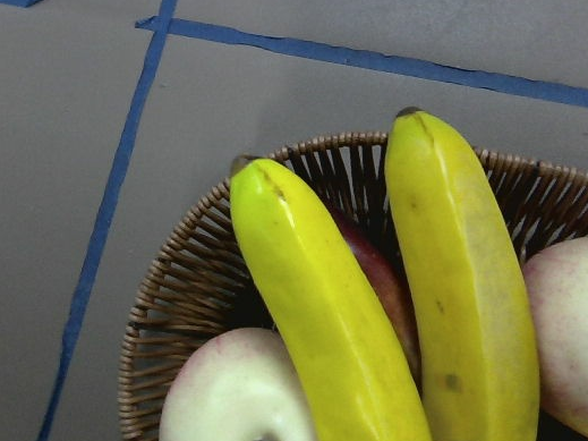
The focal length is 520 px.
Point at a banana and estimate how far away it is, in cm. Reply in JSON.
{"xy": [480, 370], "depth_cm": 17.4}
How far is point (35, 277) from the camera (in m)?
0.308
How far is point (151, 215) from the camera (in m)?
0.301
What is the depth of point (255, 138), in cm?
29.7
